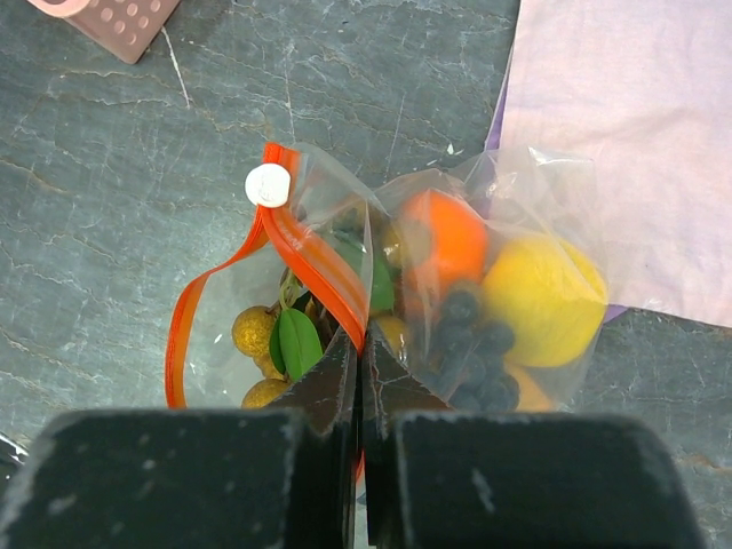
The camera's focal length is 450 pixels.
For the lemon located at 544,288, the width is 7.6cm.
